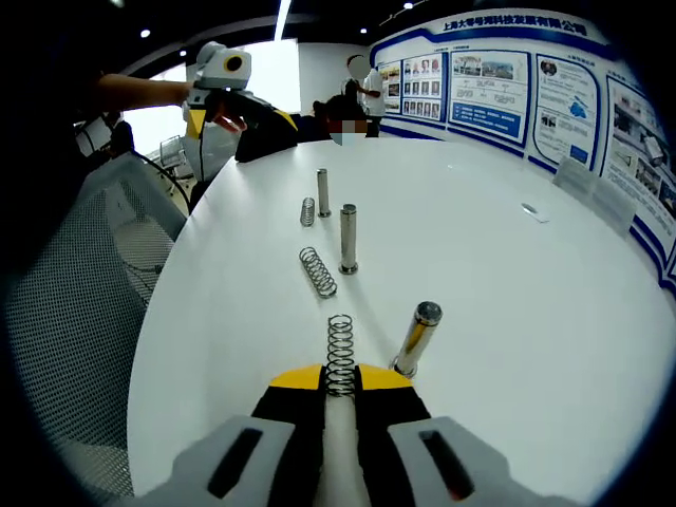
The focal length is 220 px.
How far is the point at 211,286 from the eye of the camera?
0.583 feet

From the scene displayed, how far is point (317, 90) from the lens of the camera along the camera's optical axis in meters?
3.553

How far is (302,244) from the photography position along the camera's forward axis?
22.3 centimetres

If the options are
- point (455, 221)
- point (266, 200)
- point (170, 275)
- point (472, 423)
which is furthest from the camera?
point (266, 200)

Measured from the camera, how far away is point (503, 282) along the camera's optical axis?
172mm

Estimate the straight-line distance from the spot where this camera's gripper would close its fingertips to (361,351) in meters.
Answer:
0.012

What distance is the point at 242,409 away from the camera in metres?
0.099

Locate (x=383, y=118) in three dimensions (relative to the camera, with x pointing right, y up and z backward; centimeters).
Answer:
(83.1, 282.0, -371.5)

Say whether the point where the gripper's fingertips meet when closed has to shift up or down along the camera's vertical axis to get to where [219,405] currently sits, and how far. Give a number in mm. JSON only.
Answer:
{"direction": "down", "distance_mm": 25}

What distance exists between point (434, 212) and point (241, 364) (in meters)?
0.278

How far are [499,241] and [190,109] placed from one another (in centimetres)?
40.7

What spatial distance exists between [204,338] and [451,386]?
6.74 inches

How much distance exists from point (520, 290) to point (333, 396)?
0.618 feet

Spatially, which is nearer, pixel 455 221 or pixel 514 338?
pixel 514 338

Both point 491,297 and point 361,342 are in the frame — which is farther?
point 491,297

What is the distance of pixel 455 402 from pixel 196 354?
172mm

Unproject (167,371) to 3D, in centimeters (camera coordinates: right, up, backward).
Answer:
(-12.6, -8.0, -10.9)

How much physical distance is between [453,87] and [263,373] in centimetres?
320.5

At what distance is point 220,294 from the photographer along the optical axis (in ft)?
0.559

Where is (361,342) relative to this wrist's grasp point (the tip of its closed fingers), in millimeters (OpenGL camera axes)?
(9, 9, -11)

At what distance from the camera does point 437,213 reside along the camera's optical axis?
0.903ft

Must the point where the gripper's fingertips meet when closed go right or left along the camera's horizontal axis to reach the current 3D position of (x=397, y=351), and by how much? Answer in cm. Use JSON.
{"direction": "right", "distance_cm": 3.1}

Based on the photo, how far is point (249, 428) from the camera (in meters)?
0.047

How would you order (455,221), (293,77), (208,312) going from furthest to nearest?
(293,77), (455,221), (208,312)

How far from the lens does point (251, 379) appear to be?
0.115 m

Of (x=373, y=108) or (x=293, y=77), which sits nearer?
(x=373, y=108)

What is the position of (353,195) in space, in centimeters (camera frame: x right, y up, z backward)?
(1.7, 9.6, -31.8)
